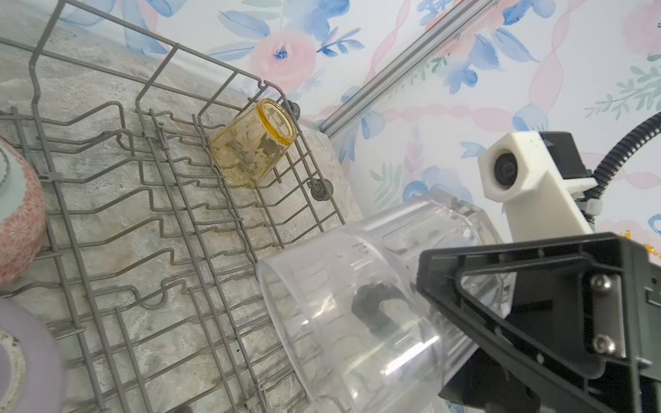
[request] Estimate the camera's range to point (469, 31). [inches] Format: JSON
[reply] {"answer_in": 28.2}
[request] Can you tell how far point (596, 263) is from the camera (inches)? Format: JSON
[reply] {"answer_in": 5.0}
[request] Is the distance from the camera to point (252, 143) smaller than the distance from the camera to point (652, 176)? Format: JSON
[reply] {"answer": true}
